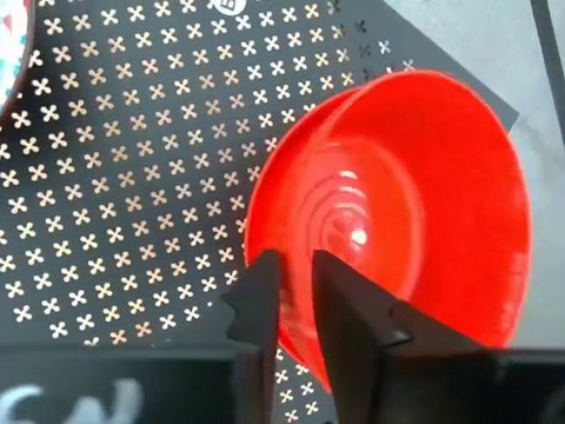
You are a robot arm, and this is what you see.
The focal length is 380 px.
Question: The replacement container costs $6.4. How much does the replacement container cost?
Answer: The replacement container costs $6.4.

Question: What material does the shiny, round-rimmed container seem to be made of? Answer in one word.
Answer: Plastic

Question: Find the real distance, not the image one, between the spot at (398, 212) and the spot at (164, 132). (in millimeters) Roughly is fine. Number only.
Answer: 107

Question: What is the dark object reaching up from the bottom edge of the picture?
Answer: A robot gripper

Question: Has the spot at (398, 212) got more than 70 millimetres of space between it and the camera? (yes/no)
Answer: yes

Question: Is the camera more than 80 millimetres away from the spot at (44, 176)? (yes/no)
Answer: yes

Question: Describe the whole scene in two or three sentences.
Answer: A dark gripper reaches up from the bottom of the picture toward shiny red round containers, which seem to be nested together. They sit on a dark mat covered with small pale cross-shaped marks, with a grey surface visible at the right. Part of another rounded object shows at the upper left edge.

Question: Find the depth of the spot at (164, 132). (in millimeters) Roughly is fine. Number only.
Answer: 168

